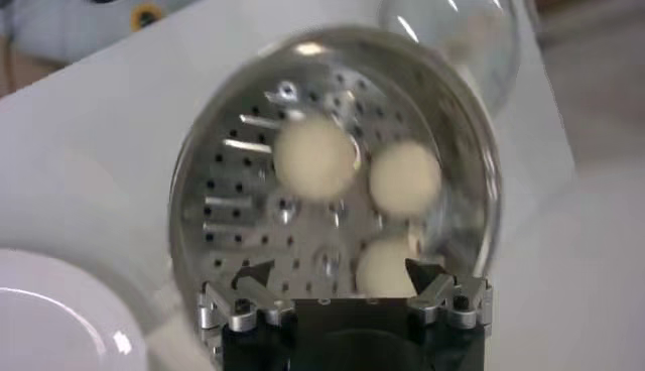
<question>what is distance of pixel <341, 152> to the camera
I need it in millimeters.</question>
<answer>276 millimeters</answer>
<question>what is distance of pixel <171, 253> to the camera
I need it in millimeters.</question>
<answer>256 millimeters</answer>
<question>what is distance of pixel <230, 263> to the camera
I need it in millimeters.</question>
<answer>298 millimeters</answer>
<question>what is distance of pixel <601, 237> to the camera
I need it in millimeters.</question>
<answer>556 millimeters</answer>
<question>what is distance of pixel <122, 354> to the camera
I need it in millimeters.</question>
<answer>388 millimeters</answer>
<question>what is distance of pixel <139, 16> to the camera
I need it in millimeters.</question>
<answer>793 millimeters</answer>
